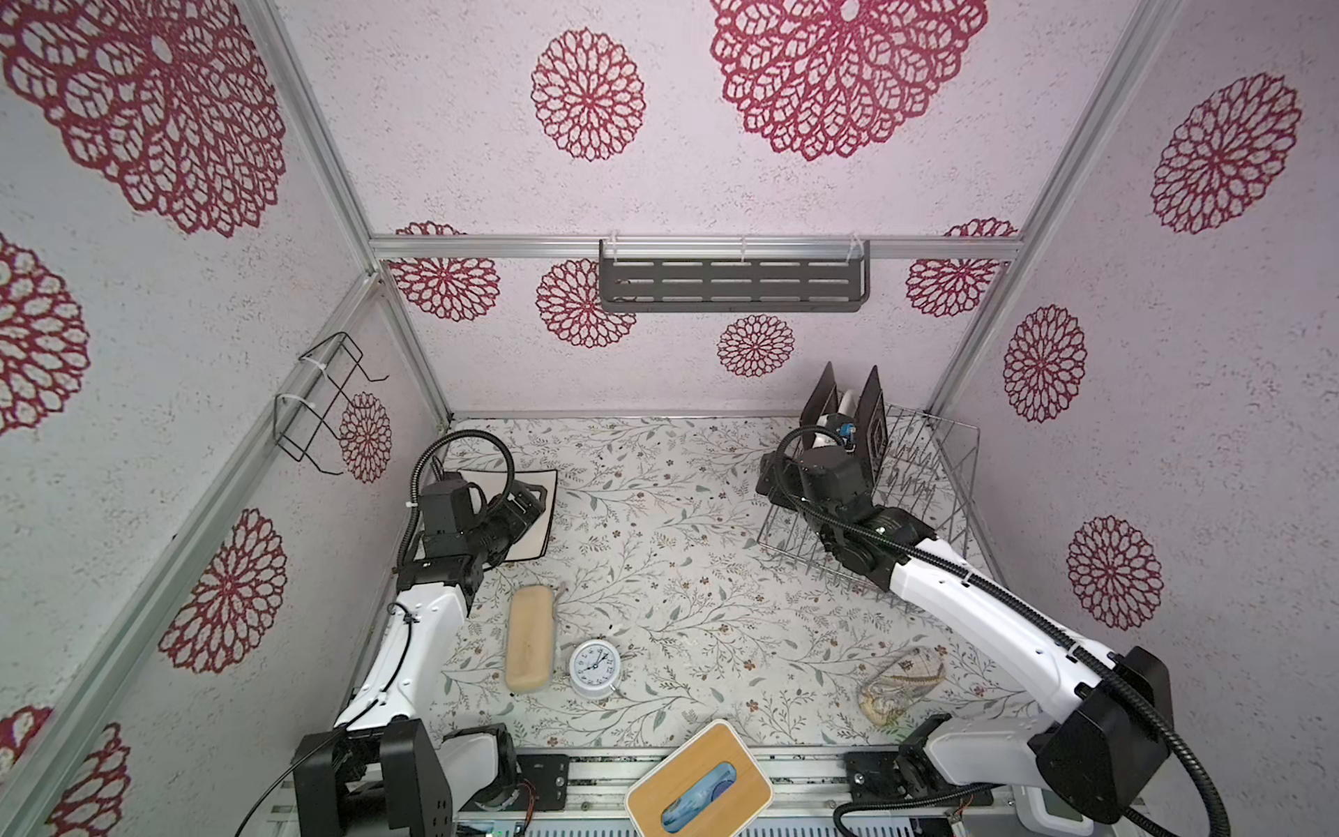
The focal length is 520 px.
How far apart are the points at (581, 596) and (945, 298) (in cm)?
93.3
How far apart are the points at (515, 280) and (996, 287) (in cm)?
93.7
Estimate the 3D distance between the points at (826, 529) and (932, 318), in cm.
71.1
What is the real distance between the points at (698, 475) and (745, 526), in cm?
15.8
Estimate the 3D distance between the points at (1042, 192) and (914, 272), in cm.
22.1
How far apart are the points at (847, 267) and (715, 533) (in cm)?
55.9
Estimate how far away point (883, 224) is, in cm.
93.7
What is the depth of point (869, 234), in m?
0.947
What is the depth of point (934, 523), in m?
1.047
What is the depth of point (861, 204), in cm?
90.7
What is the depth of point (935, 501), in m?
1.085
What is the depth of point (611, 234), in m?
0.918
